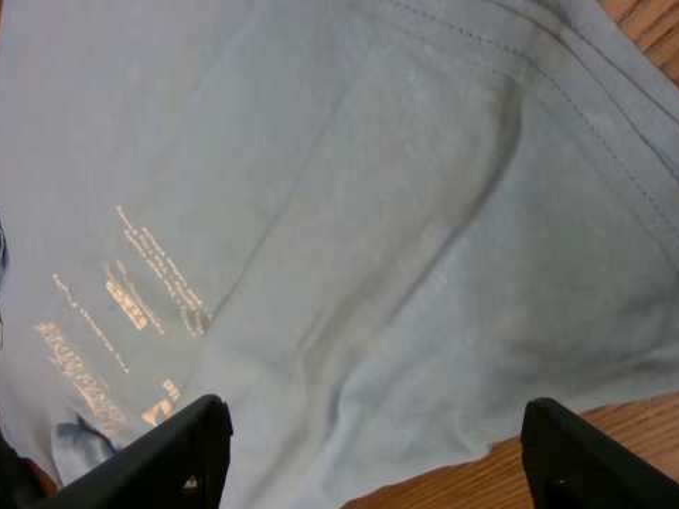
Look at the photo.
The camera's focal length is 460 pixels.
Question: Could you estimate how far the spot at 543,126 is from the camera?
Answer: Around 147 mm.

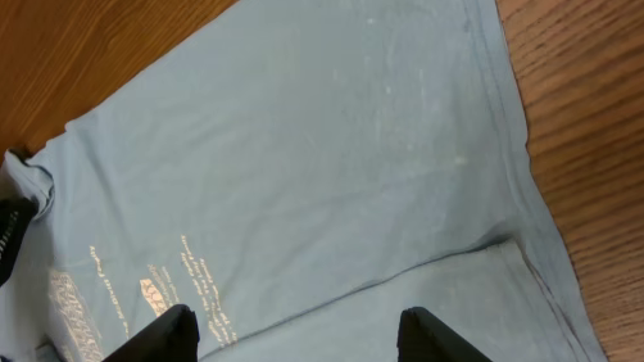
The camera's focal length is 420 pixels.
Question: Could you estimate how far the spot at 616,268 is from the camera?
Answer: Around 221 mm.

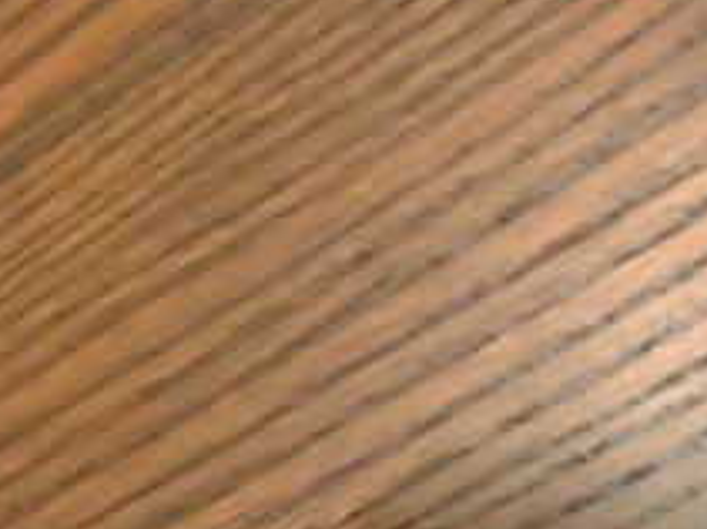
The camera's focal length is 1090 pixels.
Question: Could you estimate how far the spot at 239,436 is from the camera?
Answer: Around 122 mm.

